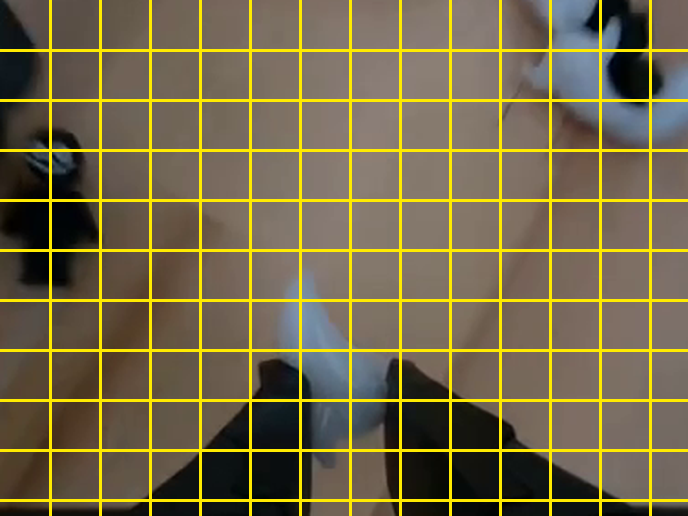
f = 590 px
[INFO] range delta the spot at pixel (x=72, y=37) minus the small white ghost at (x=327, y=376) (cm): 4.0
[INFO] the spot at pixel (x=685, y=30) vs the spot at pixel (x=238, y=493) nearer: spot at pixel (x=238, y=493)
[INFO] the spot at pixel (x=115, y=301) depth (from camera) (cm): 13.7
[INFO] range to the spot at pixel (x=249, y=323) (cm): 14.5
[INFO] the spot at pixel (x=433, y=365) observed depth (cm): 15.7
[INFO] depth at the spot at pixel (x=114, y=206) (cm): 14.0
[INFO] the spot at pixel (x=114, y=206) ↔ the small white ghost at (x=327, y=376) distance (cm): 7.3
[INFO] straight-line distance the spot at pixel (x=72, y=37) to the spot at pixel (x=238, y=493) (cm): 12.6
